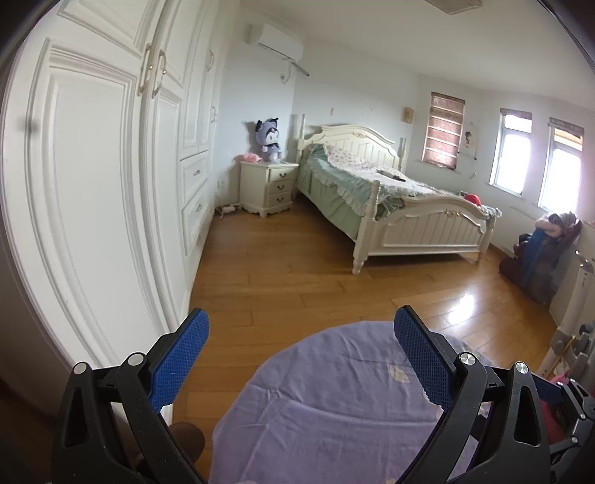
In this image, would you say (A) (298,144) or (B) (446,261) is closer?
(B) (446,261)

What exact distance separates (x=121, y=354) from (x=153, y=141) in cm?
53.6

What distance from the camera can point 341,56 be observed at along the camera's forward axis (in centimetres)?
251.6

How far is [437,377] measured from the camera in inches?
2.59

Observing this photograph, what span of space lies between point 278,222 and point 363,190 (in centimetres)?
108.0

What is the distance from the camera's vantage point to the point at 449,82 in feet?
8.454

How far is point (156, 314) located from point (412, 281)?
5.541ft

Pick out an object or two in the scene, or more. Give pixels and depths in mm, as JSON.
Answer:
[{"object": "round tabletop", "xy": [334, 417], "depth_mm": 255}]

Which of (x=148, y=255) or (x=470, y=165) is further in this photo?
(x=470, y=165)

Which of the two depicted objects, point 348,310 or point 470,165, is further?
point 470,165

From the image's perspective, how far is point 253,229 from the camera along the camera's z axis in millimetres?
2162

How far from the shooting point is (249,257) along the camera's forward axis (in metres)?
1.687

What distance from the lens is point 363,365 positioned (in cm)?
34.0

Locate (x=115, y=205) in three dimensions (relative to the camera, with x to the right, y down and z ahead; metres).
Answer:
(-0.399, -0.092, 0.374)

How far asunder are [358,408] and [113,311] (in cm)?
49.5

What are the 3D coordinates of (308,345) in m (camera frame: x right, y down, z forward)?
(0.016, 0.164, 0.366)

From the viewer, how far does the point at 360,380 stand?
0.314 metres

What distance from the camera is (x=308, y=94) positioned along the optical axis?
2748 millimetres
